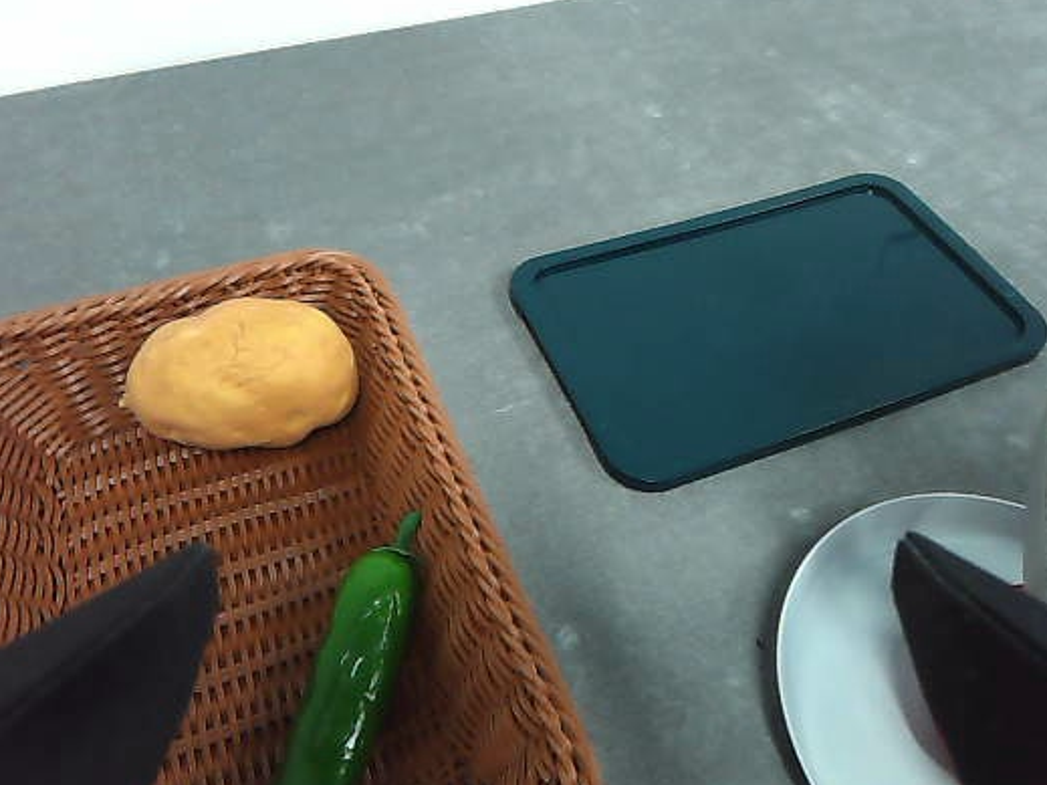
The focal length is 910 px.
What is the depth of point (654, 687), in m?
0.374
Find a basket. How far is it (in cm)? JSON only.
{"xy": [485, 525], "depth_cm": 34.7}
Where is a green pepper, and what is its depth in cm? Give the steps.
Pixel: (356, 677)
Endpoints: (315, 660), (392, 686)
Span in pixels = sqrt((392 - 315)^2 + (686 - 660)^2) = 81 px
Actual span: about 2.9 cm
Depth = focal length * actual span / span in pixels = 910 * 2.9 / 81 = 32.6 cm
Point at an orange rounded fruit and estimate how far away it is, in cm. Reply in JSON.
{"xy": [241, 370], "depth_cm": 38.4}
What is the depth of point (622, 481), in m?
0.440
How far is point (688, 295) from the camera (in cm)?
52.7
